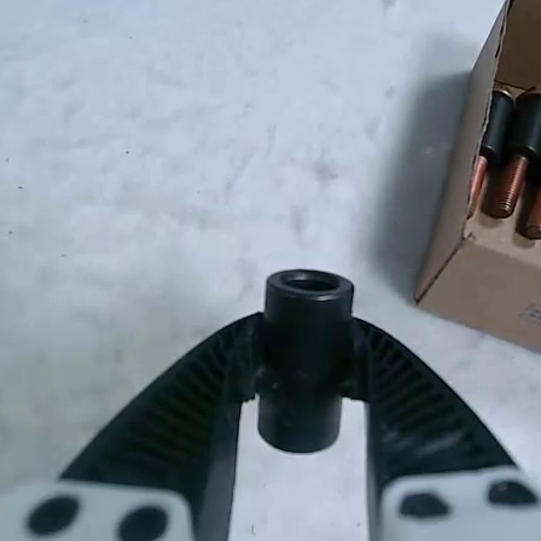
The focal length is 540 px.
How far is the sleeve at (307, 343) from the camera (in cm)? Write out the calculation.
Physical size ≈ 4.4 cm
Edge pixels: (300, 452), (312, 270)
Size in pixels = √((312 - 300)² + (452 - 270)²) = 182 px
Depth = focal length × physical size / size in pixels = 540 × 4.4 / 182 = 13.1 cm
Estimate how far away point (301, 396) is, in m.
0.126
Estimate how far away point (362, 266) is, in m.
0.219
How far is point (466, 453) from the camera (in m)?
0.087
